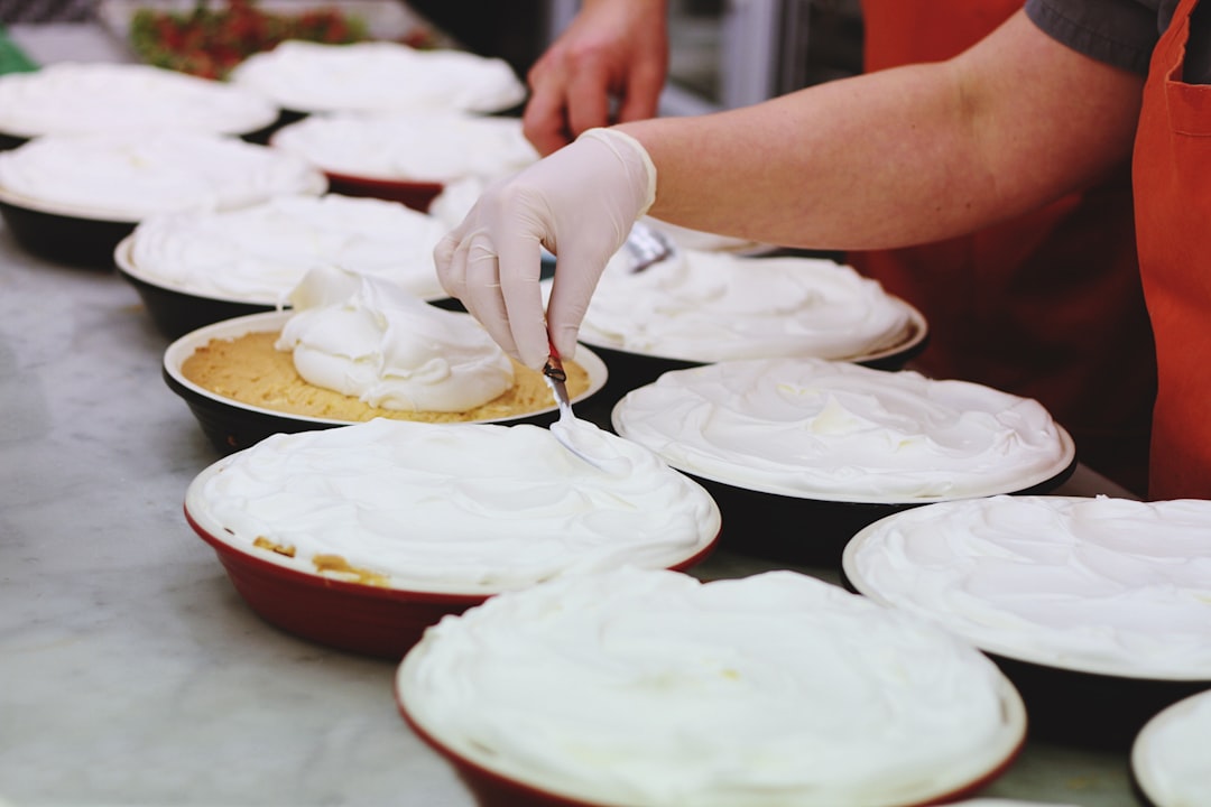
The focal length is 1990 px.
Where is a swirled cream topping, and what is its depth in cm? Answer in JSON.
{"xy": [452, 506], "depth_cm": 91.4}
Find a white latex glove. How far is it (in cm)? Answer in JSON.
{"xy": [553, 221], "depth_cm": 107.4}
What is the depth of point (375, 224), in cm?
137.9
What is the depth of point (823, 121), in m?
1.17
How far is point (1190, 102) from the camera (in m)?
1.02
